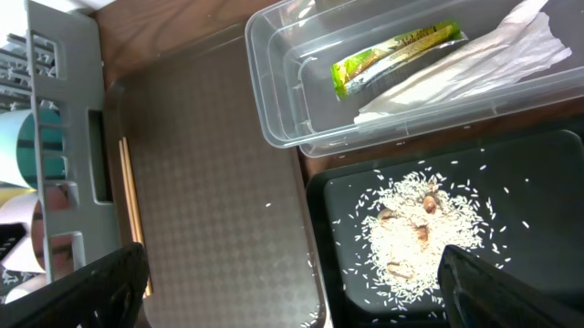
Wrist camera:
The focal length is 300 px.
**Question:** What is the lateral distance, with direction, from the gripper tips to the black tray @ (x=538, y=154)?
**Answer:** Right 23.4 centimetres

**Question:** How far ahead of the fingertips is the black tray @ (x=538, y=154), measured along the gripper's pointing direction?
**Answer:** 18.5 centimetres

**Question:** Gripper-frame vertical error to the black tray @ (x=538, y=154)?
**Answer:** Down 3.7 centimetres

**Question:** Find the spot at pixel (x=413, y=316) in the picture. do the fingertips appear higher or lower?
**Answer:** Higher

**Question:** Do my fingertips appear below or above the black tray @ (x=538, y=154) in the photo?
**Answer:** Below

